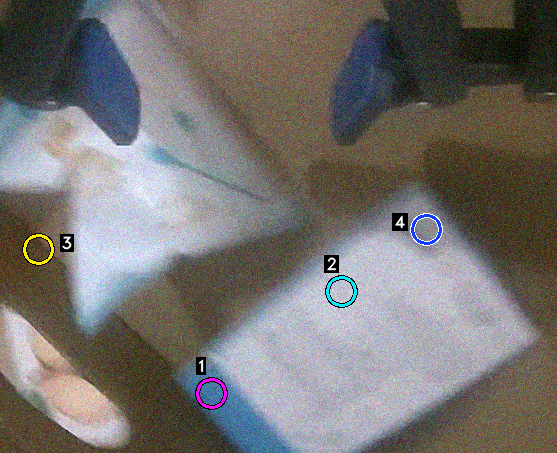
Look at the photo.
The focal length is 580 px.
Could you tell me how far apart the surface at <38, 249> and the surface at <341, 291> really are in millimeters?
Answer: 154 mm
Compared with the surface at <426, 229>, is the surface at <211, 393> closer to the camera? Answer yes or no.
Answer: No.
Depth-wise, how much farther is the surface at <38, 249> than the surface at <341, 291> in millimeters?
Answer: I'd say 59 mm.
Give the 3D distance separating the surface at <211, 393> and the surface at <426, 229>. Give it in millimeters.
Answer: Around 117 mm, point to point.
